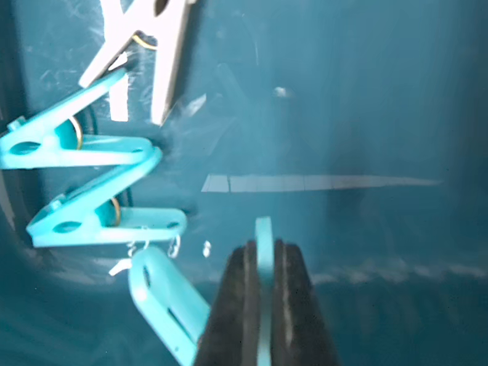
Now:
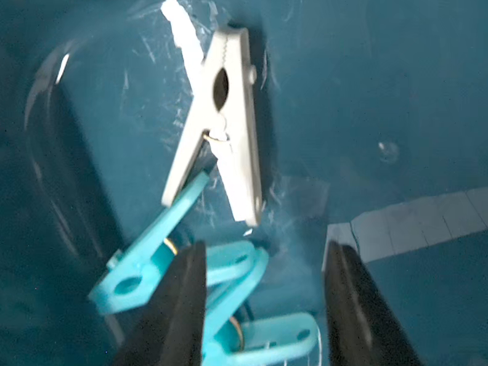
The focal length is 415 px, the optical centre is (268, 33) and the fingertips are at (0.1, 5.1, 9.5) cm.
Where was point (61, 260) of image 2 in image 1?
out of view
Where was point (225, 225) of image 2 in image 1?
[130, 121]
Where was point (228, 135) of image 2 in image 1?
[157, 42]
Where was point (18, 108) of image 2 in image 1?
out of view
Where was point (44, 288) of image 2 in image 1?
out of view
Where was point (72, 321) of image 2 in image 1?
out of view
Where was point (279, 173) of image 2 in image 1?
[191, 88]
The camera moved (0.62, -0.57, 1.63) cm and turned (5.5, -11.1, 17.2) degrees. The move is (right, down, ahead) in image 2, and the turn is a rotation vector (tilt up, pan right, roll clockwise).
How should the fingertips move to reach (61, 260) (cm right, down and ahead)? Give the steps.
Match in image 1: out of view, so can't triangulate
Depth ~ 13.7 cm
Right of the camera ~ -6.8 cm
Down from the camera ~ 7.0 cm
Offset = (right, down, depth) - fingertips = (-6.8, 7.0, 13.7) - (0.1, 5.1, 9.5) = (-6.9, 1.9, 4.2) cm
If I closed now, would that point be between the fingertips? no
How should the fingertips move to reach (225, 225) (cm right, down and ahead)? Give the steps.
Match in image 1: (130, 121)
Lens distortion: small, but non-square pixels can throw off triangulation
Depth ~ 13.4 cm
Right of the camera ~ -1.4 cm
Down from the camera ~ 5.8 cm
Offset = (right, down, depth) - fingertips = (-1.4, 5.8, 13.4) - (0.1, 5.1, 9.5) = (-1.5, 0.7, 3.9) cm
If I closed now, would that point be between the fingertips? no
